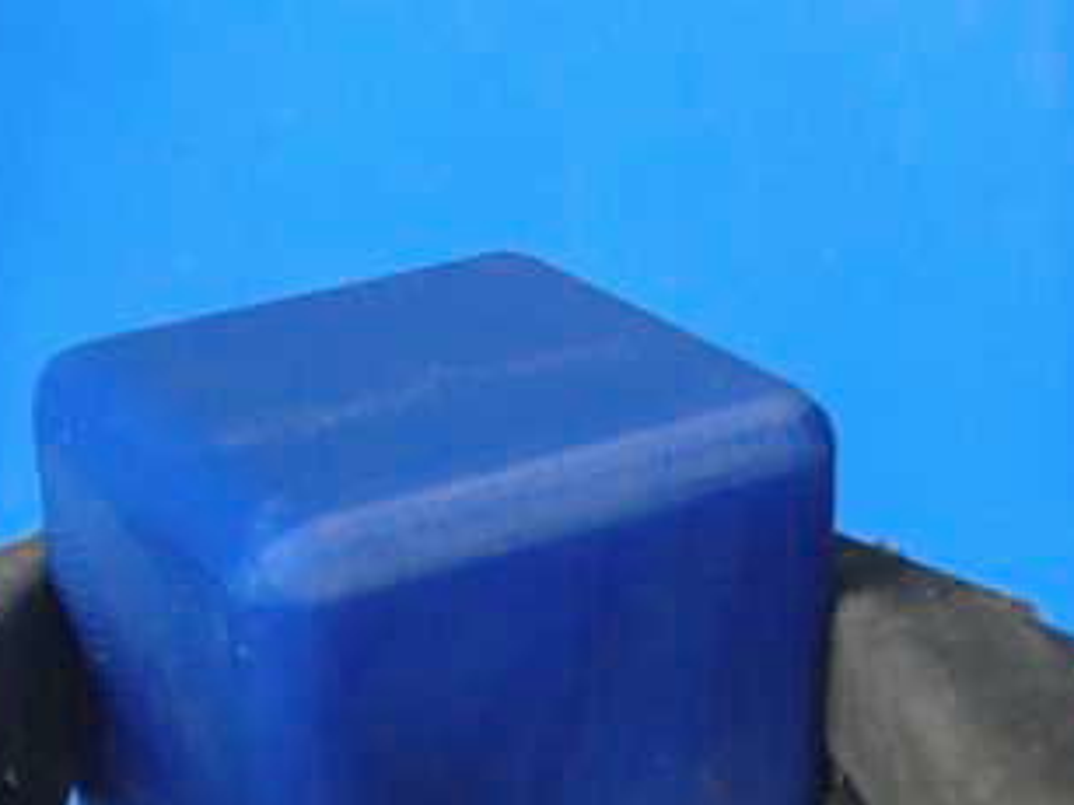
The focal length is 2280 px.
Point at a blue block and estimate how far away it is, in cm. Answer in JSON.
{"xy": [439, 558], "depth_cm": 12.3}
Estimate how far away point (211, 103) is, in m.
0.426
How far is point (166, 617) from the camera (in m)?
0.132
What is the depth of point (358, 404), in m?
0.136
